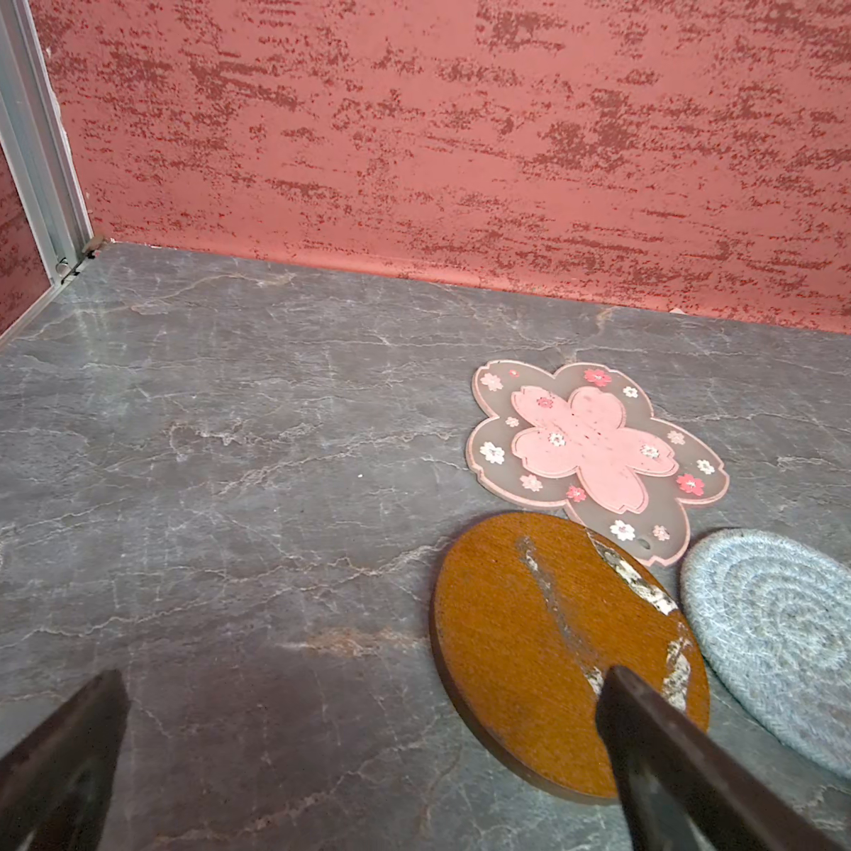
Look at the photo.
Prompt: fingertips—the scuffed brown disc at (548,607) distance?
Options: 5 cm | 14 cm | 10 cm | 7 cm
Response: 14 cm

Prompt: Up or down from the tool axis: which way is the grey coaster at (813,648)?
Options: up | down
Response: down

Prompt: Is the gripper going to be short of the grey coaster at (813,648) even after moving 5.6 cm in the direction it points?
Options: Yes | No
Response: Yes

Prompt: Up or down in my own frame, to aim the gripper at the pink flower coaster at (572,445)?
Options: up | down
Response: down

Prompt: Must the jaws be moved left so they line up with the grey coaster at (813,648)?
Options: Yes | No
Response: No

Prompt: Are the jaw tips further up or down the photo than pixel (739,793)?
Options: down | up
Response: up

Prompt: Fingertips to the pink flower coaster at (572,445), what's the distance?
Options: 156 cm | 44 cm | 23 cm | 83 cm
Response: 23 cm

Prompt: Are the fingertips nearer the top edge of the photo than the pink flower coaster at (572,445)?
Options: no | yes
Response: no

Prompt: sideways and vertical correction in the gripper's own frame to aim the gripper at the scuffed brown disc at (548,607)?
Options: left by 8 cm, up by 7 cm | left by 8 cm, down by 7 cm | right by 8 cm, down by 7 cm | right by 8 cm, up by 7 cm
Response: right by 8 cm, down by 7 cm

